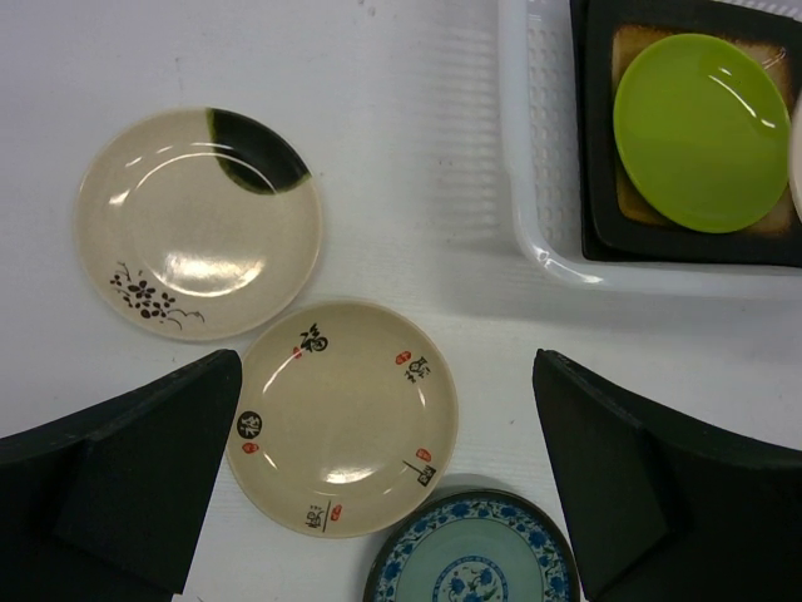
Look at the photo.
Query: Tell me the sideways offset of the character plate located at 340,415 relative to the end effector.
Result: Left 36 millimeters.
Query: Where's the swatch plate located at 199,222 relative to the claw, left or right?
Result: Left.
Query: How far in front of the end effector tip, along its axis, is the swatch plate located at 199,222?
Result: 163 millimeters.
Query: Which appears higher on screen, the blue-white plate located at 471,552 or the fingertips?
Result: The fingertips.
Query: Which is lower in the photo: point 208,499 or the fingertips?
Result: Point 208,499.
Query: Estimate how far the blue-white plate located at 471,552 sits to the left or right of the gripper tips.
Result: Right 51 millimeters.
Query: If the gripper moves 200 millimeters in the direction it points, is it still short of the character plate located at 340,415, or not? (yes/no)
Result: No.
